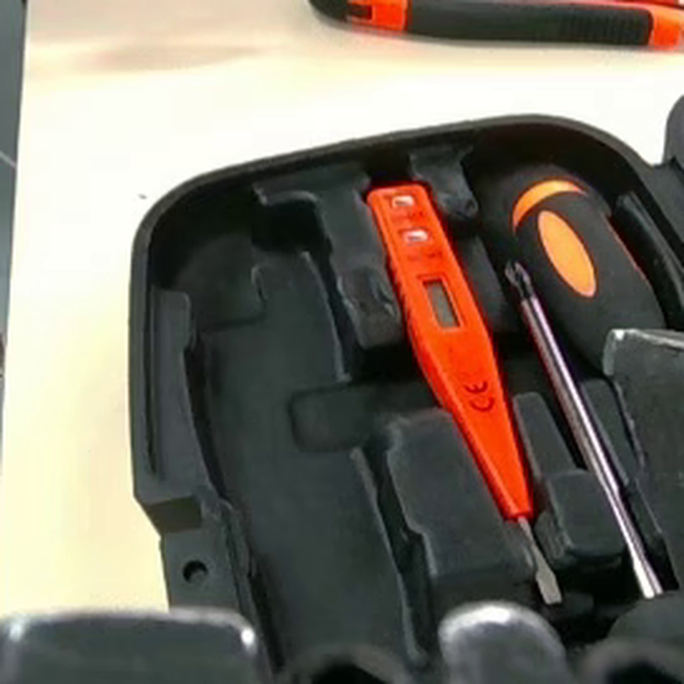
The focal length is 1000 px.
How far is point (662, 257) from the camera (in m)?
0.254
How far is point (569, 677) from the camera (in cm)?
4.9
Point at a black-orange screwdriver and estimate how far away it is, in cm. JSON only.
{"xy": [564, 257], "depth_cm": 25.5}
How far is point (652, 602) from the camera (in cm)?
19.3
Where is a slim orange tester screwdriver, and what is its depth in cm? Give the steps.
Location: (443, 320)
Opposite edges: (443, 405), (502, 382)
Apparent size = √((502 - 443)² + (405 - 382)²) = 63 px
Real size ≈ 1.5 cm
Distance = focal length · real size / apparent size = 1000 · 1.5 / 63 = 23.8 cm
